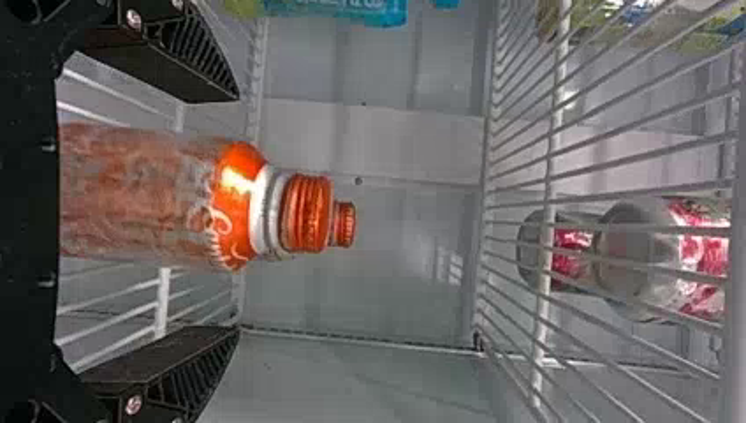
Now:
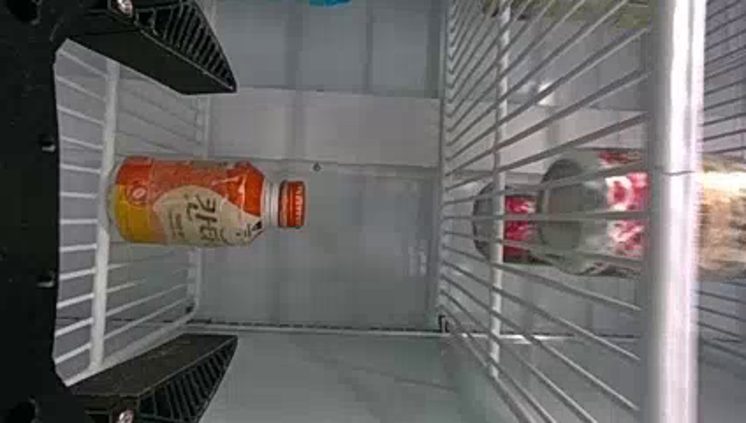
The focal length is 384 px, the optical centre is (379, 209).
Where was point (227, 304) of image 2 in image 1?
[267, 310]
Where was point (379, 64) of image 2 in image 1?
[424, 80]
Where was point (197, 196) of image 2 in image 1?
hidden
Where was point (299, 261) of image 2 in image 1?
[338, 272]
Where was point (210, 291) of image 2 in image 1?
[251, 297]
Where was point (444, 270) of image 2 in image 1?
[482, 289]
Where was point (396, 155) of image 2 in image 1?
[438, 173]
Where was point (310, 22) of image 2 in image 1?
[358, 37]
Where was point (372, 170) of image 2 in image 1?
[413, 185]
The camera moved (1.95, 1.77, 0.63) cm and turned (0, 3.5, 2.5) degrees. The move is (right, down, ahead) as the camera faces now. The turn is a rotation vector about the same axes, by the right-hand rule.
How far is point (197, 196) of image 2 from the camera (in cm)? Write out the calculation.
Same point in image 1: hidden, so can't triangulate
Estimated depth ≈ 26.4 cm
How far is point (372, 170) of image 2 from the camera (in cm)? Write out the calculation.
Same point in image 1: (413, 185)
Lens distortion: small
With the camera's turn undone = (413, 185) rotated by (0, -3.5, -2.5) degrees = (388, 184)
Parallax in x = 388 - 372 = 16 px
Pixels from centre = 388 - 379 = 9 px
Depth = (focal length * move right - pixels from centre * move ahead) / parallax = (384 * 1.95 - 9 * 0.63) / 16 = (748.8 - 5.67) / 16 = 743.13 / 16 = 46.4 cm
